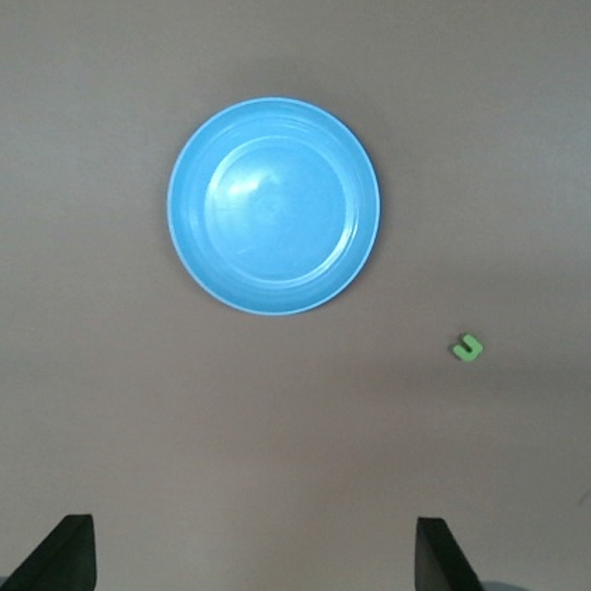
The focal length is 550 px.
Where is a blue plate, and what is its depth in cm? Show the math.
Location: (273, 189)
Opposite edges: (273, 97), (273, 314)
Size in the image = 314 − 97 = 217 px
Actual size ≈ 19.9 cm
Distance = focal length × actual size ÷ size in the image = 550 × 19.9 ÷ 217 = 50.4 cm
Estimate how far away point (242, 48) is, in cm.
50.2
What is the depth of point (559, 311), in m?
0.546
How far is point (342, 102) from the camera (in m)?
0.509
